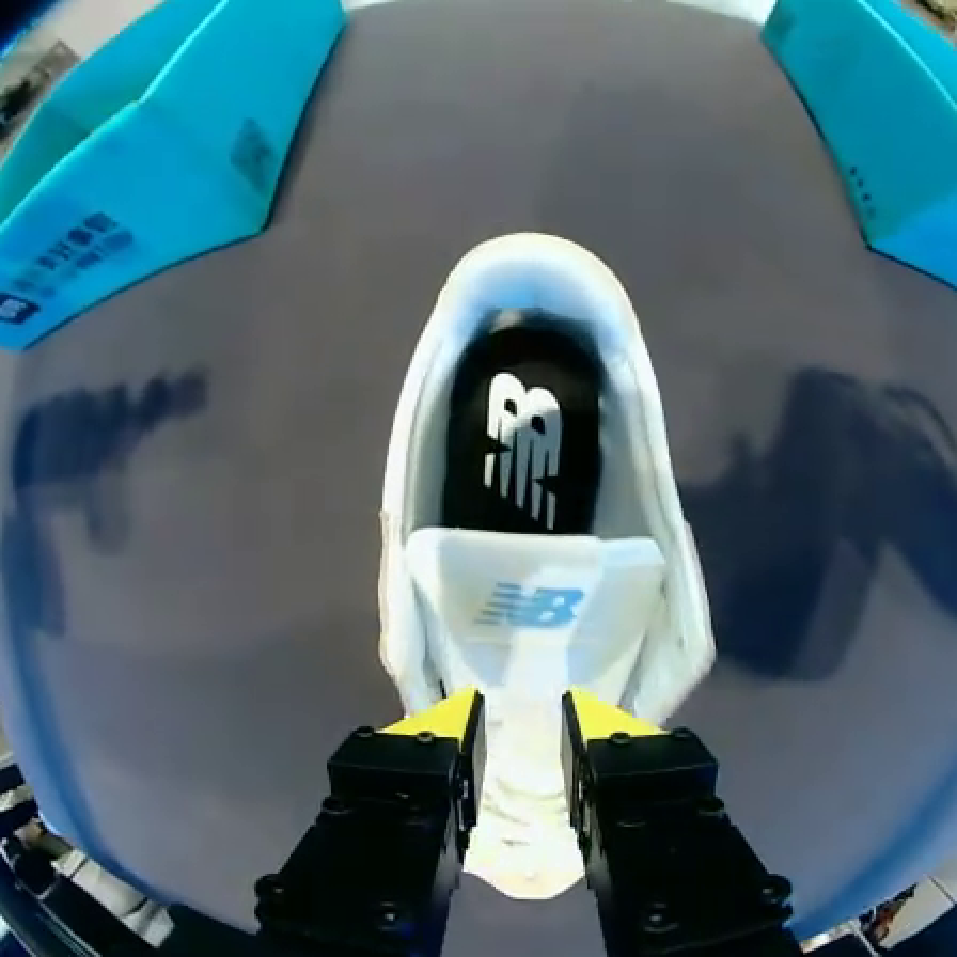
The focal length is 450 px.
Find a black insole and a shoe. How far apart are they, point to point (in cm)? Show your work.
Black insole: at (522, 475), depth: about 17.3 cm
Shoe: at (541, 565), depth: about 11.6 cm
Offset in the image plane: about 3.0 cm
Depth offset = 17.3 - 11.6 = 5.7 cm
Straight-line distance = sqrt(offset in the image plane^2 + depth offset^2) = sqrt(3.0^2 + 5.7^2) = 6.4 cm
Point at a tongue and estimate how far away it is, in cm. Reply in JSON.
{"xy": [535, 618], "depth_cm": 12.0}
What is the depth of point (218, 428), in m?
0.213
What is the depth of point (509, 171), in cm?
20.4
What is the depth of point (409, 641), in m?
0.122
